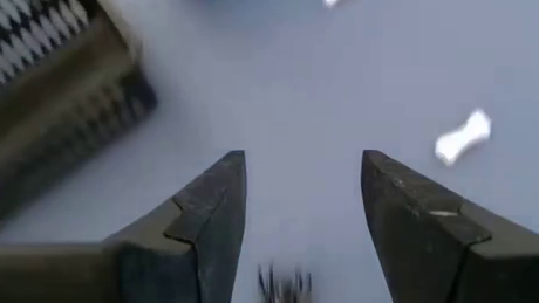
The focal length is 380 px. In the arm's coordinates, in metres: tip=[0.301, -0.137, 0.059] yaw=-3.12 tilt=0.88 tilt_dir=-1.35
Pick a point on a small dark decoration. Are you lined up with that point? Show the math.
Small dark decoration: pixel (281, 283)
Where the gripper would land if it went straight down: (328, 221)
Error right in the picture ≈ -0.021 m
Error up in the picture ≈ -0.025 m
Picture right, in the arm's axes = (cos(yaw), sin(yaw)) = (cos(-3.12), sin(-3.12)) = (-1.000, -0.022)
Picture up, in the arm's axes = (-sin(yaw), cos(yaw)) = (0.022, -1.000)
Move = error right × picture right + error up × picture up = -0.021 × (-1.000, -0.022) + (-0.025) × (0.022, -1.000) = (0.020, 0.025) m
Target = tip + move = (0.301, -0.137) + (0.020, 0.025) = (0.321, -0.112) m
Distance to move = √(0.020² + 0.025²) = 0.032 m
Lined up (within 0.02 m)? 0.032 ≥ 0.02, so no
